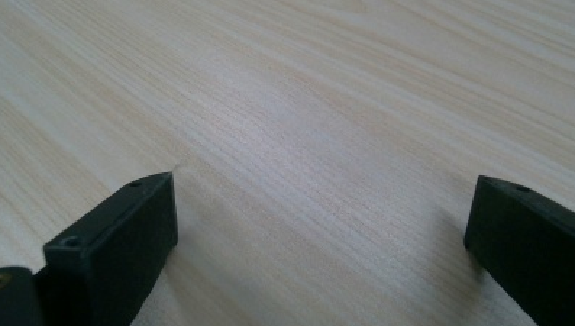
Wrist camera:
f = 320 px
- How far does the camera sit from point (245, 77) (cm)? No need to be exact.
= 13
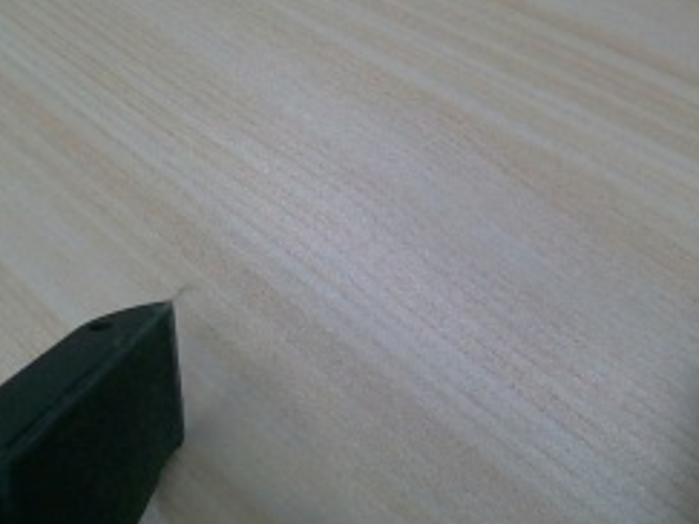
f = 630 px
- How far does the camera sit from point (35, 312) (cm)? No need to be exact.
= 11
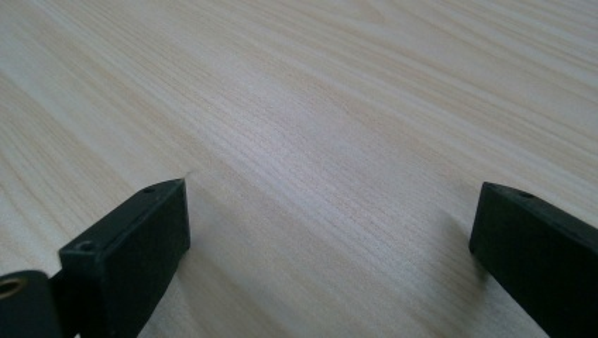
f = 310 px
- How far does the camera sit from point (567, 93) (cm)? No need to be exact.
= 13
